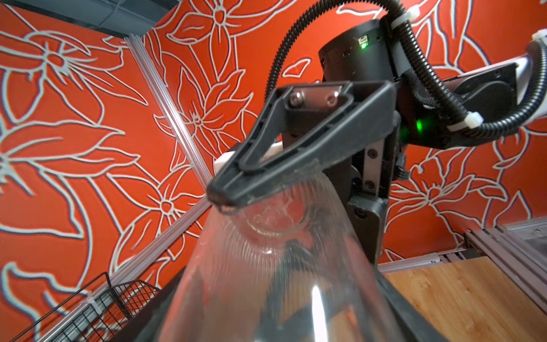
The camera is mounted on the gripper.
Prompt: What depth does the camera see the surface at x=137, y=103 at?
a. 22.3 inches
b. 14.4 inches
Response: a. 22.3 inches

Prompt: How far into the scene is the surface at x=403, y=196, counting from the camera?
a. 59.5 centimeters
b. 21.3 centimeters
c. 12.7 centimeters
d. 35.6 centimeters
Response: a. 59.5 centimeters

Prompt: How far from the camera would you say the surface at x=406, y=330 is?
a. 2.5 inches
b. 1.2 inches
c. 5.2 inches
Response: a. 2.5 inches

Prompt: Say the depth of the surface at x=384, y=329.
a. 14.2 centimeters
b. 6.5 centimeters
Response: b. 6.5 centimeters

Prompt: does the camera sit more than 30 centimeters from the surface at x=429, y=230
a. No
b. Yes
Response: b. Yes

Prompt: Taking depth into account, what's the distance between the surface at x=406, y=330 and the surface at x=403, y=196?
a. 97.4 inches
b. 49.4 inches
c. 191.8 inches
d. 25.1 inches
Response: d. 25.1 inches

